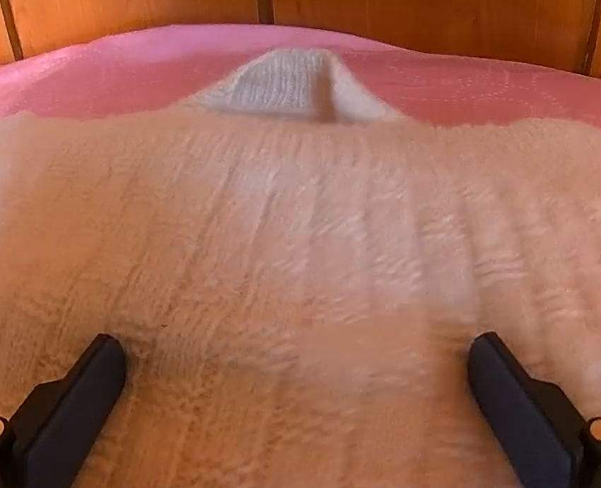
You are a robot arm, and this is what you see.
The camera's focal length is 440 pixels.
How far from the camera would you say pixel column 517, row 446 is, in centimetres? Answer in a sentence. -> The picture puts pixel column 517, row 446 at a depth of 8.3cm.
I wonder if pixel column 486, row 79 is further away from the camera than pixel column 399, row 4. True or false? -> false
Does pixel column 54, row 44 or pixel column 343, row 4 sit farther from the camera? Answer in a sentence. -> From the camera's viewpoint, the farther of pixel column 54, row 44 and pixel column 343, row 4 is pixel column 54, row 44.
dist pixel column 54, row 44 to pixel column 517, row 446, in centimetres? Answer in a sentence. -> Pixel column 54, row 44 and pixel column 517, row 446 sit about 67.7cm from each other.
